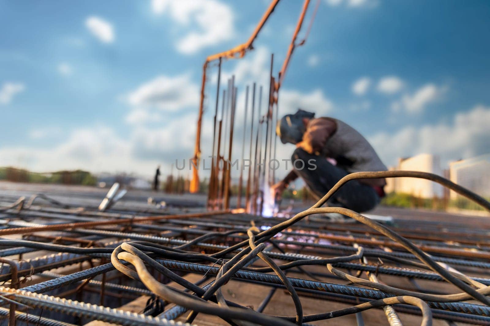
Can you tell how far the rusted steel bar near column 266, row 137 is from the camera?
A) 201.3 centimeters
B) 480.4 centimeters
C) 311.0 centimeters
C)
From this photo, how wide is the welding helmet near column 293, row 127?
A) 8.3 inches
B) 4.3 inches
A)
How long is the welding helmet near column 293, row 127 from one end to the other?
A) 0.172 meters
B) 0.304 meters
B)
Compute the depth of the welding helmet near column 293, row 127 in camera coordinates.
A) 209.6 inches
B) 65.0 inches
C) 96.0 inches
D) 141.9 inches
C)
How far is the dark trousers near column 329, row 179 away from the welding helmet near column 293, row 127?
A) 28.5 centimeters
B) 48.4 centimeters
B)
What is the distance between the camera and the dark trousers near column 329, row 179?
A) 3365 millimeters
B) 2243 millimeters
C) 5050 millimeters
B)
